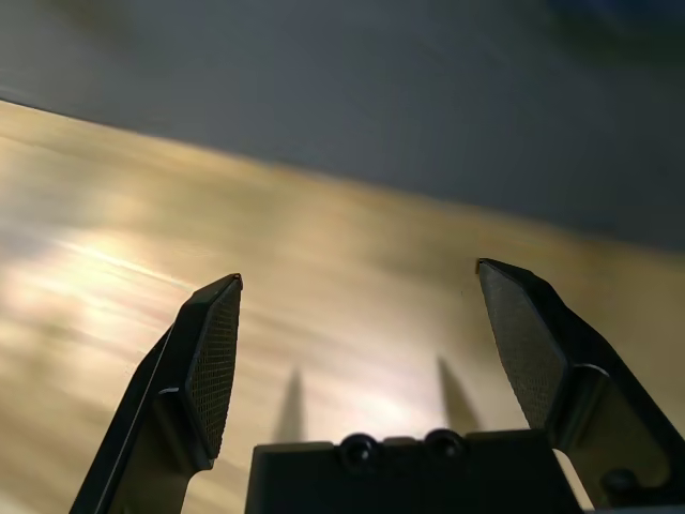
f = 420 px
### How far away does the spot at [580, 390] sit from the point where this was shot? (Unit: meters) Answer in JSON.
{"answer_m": 0.081}

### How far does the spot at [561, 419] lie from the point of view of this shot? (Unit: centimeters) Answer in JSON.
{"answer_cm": 8.6}

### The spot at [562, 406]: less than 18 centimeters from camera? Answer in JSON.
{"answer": true}

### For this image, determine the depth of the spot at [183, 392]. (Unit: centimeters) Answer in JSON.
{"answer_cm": 8.0}

